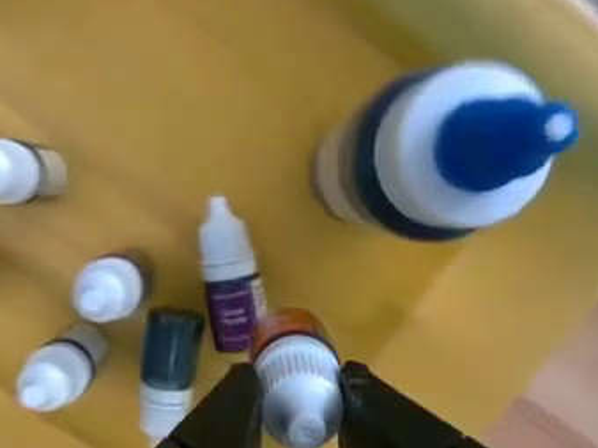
<question>If the whitish cap at (296, 402) were pulled directly toward the blue cap at (452, 146), would it move to the left or right in the image?</question>
<answer>right</answer>
<question>Which side of the blue cap at (452, 146), right or left in the camera view, faces away from the whitish cap at (296, 402)?</question>
<answer>right</answer>
